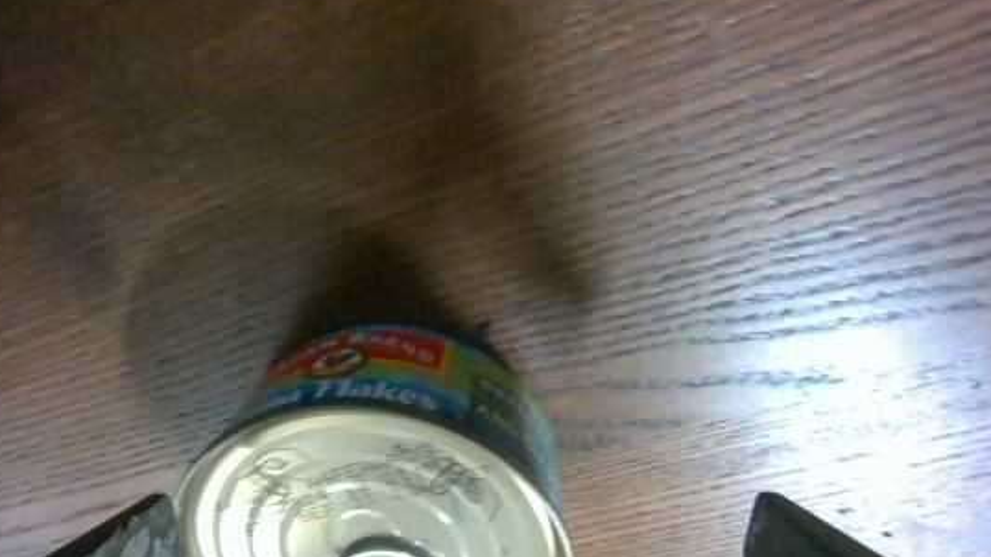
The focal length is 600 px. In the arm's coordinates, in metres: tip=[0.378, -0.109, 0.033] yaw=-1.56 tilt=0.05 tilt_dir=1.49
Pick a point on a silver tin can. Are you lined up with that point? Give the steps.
Silver tin can: at (390, 449)
Going straight down, the gripper lands at: (470, 488)
Error right in the image ≈ -0.014 m
Error up in the image ≈ 0.008 m
Image right, in the arm's axes = (cos(yaw), sin(yaw)) = (cos(-1.56), sin(-1.56)) = (0.011, -1.000)
Image up, in the arm's axes = (-sin(yaw), cos(yaw)) = (1.000, 0.011)
Move = error right × image right + error up × image up = -0.014 × (0.011, -1.000) + 0.008 × (1.000, 0.011) = (0.008, 0.014) m
Goal = tip + move = (0.378, -0.109) + (0.008, 0.014) = (0.386, -0.095) m
Length of the move = √(0.008² + 0.014²) = 0.016 m
Lined up (within 0.02 m)? 0.016 < 0.02, so yes
